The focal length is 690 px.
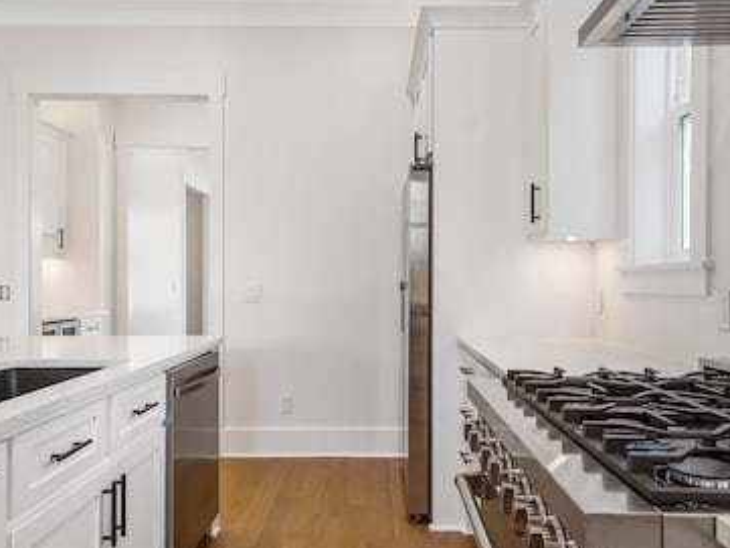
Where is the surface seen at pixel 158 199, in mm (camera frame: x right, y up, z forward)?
(-1773, 649, 5931)

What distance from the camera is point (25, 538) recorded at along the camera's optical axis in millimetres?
1394

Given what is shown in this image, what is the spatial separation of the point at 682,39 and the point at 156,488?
6.56ft

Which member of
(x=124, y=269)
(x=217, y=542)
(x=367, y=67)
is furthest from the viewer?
(x=124, y=269)

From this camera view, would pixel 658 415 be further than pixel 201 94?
No

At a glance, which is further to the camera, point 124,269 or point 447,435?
point 124,269

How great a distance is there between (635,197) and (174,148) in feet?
13.6

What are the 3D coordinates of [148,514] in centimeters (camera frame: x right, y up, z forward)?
(-67, -75, 218)

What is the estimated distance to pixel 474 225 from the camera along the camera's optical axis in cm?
314

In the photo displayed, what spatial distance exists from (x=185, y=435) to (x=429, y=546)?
3.76 ft

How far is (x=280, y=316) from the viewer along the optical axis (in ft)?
14.5

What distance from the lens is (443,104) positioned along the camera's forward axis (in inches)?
122

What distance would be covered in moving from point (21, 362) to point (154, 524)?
667mm

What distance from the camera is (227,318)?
172 inches

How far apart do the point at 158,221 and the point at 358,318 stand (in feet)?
8.31

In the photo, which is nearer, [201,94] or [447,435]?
[447,435]

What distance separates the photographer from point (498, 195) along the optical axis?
124 inches

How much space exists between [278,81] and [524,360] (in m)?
2.89

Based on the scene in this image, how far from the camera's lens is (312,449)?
4.39 m

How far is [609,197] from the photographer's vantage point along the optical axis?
8.71ft

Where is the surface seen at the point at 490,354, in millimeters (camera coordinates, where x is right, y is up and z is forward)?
(427, -273, 2344)

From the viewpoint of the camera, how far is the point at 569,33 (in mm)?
2598

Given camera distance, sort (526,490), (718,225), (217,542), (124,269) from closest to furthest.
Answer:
(526,490), (718,225), (217,542), (124,269)
